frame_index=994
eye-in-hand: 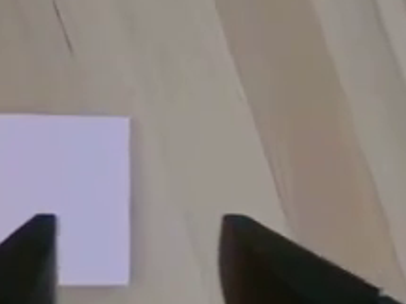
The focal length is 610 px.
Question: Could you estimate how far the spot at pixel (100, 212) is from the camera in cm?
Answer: 27.3 centimeters

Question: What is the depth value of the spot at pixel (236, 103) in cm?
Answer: 30.1 centimeters

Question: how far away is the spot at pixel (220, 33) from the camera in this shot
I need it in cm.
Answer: 30.2 centimeters

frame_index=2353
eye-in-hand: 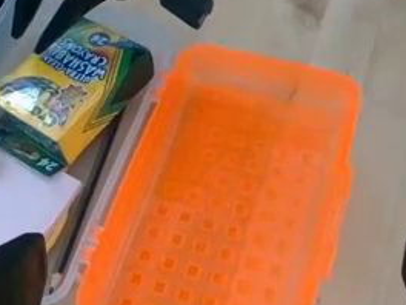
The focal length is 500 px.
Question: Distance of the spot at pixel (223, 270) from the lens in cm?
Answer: 33.1 centimeters

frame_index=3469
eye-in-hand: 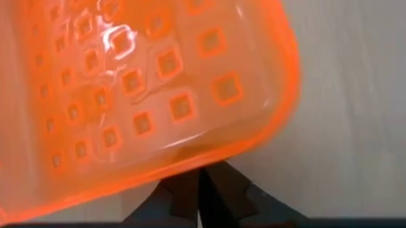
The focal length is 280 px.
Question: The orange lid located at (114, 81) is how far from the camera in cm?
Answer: 11.9 centimeters

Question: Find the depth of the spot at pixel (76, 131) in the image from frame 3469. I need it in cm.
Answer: 12.2 centimeters

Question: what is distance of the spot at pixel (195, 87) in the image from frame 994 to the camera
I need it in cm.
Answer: 29.6 centimeters

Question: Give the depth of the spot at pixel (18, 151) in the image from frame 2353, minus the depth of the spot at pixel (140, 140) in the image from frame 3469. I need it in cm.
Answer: 21.8 centimeters

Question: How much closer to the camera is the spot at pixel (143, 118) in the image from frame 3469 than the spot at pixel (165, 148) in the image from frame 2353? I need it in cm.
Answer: 25.4 centimeters

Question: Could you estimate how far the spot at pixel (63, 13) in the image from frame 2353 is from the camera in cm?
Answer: 32.4 centimeters

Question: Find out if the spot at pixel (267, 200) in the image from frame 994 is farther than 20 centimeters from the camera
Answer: yes

